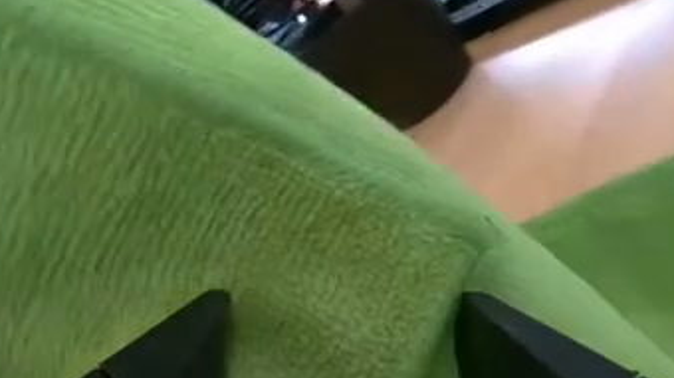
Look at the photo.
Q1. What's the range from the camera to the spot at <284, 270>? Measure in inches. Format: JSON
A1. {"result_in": 4}

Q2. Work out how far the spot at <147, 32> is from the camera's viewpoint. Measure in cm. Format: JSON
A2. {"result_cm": 10}

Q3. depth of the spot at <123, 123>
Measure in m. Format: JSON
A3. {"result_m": 0.10}

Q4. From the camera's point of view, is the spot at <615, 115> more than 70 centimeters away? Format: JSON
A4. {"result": false}

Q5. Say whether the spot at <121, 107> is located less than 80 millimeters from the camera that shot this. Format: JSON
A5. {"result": false}

